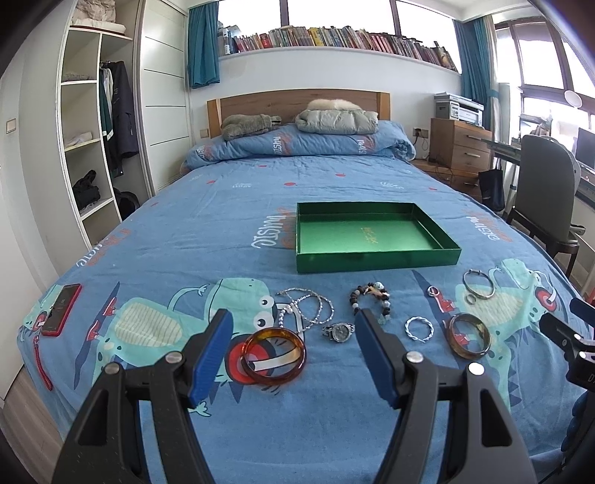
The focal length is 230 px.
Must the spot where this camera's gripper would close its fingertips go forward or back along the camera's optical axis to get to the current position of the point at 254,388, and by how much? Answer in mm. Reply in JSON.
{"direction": "forward", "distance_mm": 79}

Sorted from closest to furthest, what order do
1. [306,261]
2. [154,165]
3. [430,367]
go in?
[430,367] → [306,261] → [154,165]

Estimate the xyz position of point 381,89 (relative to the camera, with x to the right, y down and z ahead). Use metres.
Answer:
(0.749, -1.391, 1.506)

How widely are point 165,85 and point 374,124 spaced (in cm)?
159.0

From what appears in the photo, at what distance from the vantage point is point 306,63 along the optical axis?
1.438 meters

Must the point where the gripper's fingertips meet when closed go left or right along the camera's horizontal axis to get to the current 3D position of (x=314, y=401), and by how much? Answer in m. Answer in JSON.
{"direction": "right", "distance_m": 0.020}

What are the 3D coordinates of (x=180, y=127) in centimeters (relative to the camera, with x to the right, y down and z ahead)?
(-97.5, -105.7, 157.0)

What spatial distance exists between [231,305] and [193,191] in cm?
69.9

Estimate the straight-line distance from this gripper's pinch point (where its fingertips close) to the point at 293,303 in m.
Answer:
0.180

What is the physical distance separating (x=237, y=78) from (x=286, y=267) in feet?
6.377

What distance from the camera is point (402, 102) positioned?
1.547 metres

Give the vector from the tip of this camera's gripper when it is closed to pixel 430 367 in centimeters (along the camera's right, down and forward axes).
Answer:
(4.8, 0.6, -6.8)

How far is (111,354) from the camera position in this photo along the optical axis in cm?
22.1

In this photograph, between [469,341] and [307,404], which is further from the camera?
[469,341]

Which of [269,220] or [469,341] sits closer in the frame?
[469,341]

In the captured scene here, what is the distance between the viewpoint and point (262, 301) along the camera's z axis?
315 mm

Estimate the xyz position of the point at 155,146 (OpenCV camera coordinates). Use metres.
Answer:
(-0.983, -0.738, 1.276)

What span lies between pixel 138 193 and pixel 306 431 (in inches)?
67.97

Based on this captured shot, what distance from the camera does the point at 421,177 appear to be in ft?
3.068

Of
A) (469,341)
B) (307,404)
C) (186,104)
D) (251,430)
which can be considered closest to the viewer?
(251,430)

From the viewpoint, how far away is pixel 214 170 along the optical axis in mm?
1179

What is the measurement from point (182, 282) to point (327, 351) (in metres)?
0.263

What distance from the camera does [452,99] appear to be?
123.1 centimetres

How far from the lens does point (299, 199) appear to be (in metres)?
0.638

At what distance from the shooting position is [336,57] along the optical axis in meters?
1.391

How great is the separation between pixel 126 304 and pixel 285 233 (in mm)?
341

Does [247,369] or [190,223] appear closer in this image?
[247,369]
